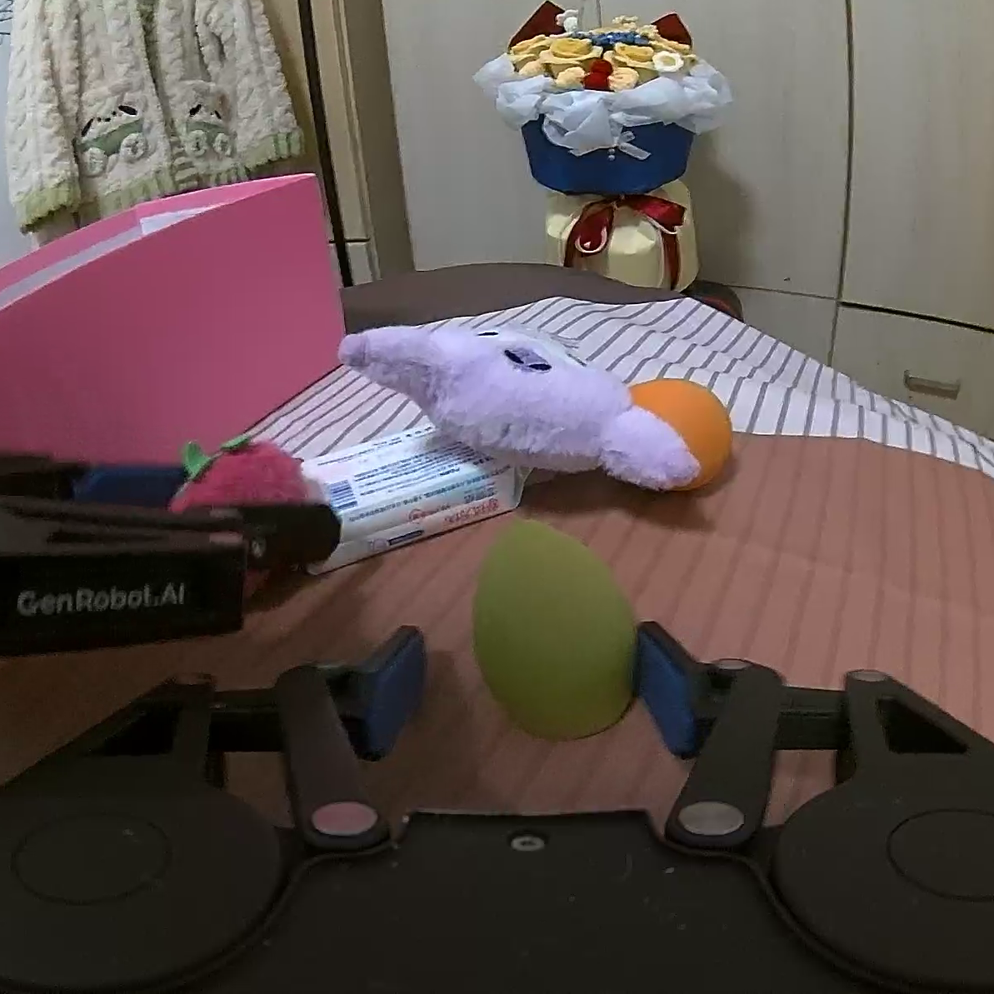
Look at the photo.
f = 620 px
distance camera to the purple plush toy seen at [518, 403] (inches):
7.3
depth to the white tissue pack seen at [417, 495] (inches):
8.2
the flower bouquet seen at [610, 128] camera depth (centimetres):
55.9
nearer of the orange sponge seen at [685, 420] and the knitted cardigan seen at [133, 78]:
orange sponge
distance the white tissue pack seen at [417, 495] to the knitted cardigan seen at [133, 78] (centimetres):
105.6
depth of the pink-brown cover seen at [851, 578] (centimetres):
18.6
